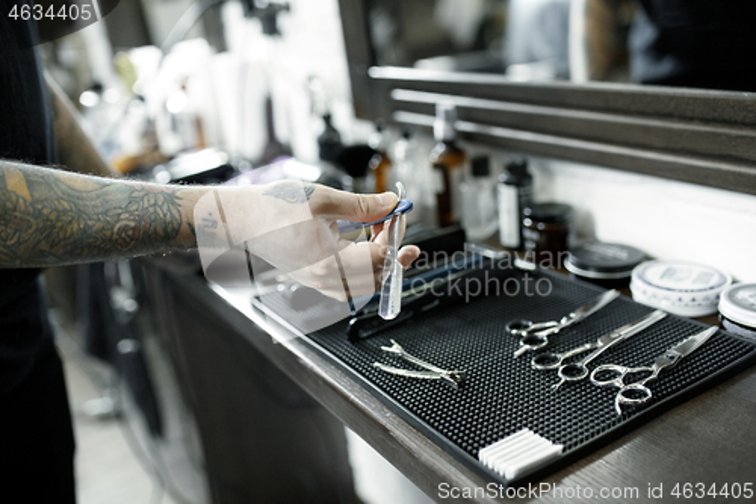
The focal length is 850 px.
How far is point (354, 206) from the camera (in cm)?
78.8
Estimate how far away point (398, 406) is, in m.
0.788
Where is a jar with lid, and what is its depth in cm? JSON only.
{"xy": [548, 232], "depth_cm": 105.0}
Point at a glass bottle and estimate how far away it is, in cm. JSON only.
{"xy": [513, 202], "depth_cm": 109.7}
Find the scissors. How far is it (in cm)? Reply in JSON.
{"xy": [596, 351], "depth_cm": 83.1}
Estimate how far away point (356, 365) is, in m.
0.861
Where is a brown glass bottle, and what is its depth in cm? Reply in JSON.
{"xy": [446, 165], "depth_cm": 119.9}
